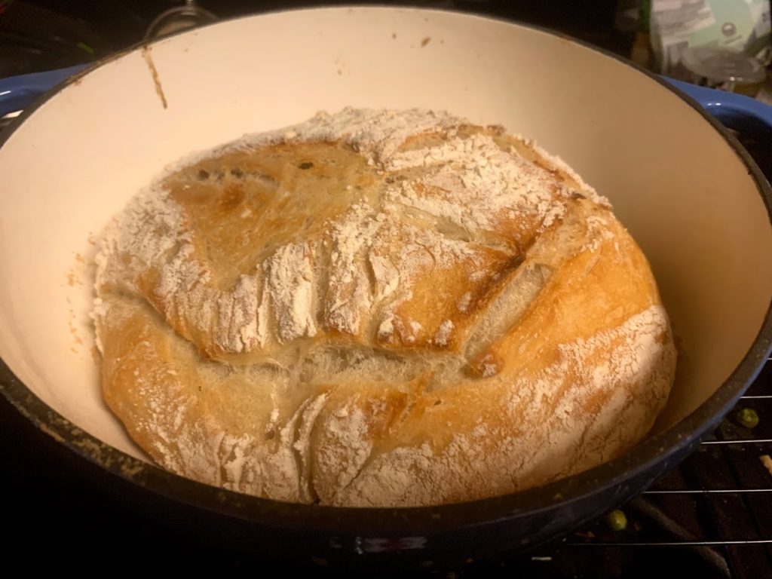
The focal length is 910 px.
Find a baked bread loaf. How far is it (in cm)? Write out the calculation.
Pixel: (377, 317)
Endpoints: (99, 303), (669, 326)
Size in pixels = sqrt((669 - 99)**2 + (326 - 303)**2) = 570 px
Actual size ~ 20.3 cm
Depth = focal length * actual size / size in pixels = 910 * 20.3 / 570 = 32.4 cm
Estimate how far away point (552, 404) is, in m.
0.310
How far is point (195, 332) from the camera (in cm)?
33.0
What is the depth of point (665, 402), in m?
0.328
